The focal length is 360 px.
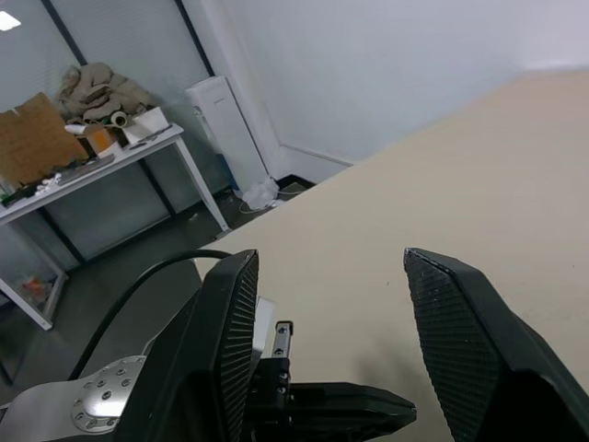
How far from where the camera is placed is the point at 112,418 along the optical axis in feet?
0.627

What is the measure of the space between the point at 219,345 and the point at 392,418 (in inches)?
5.97

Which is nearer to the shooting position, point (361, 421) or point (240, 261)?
point (240, 261)

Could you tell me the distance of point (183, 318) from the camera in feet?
0.225

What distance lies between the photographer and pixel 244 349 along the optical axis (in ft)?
0.255

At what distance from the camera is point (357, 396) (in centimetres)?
18.0

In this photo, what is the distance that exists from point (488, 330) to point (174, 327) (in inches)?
2.23

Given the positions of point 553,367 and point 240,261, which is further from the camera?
point 240,261

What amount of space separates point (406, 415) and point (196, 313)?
0.157 m

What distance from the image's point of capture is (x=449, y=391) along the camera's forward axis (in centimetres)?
7.7

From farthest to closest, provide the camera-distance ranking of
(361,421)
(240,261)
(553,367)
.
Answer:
(361,421) > (240,261) > (553,367)

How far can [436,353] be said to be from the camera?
0.083 m

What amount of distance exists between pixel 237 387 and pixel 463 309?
0.047 meters

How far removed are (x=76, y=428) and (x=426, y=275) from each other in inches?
8.07

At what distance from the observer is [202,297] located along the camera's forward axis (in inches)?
2.85

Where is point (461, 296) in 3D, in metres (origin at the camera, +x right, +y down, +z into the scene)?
(0.033, 0.015, 0.071)

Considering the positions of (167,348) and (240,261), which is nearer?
(167,348)

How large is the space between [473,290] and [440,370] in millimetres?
22

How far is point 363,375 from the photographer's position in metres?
0.264

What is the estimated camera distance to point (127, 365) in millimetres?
221

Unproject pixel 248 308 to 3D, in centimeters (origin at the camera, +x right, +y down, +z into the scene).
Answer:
(-1.0, 2.0, 8.5)

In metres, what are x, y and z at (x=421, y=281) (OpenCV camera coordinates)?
(0.033, 0.015, 0.092)

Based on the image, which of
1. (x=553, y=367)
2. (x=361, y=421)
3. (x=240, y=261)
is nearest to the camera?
(x=553, y=367)
